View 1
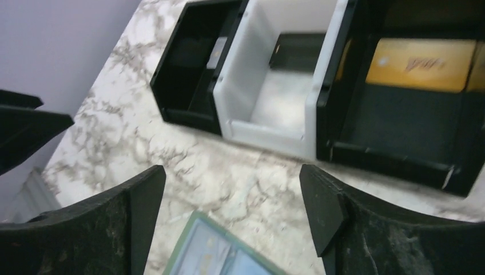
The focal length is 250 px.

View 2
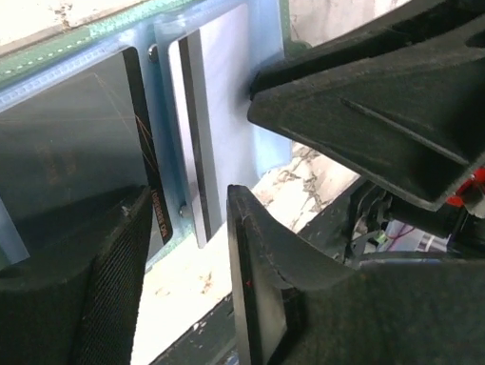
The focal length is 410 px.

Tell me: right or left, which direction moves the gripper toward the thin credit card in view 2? left
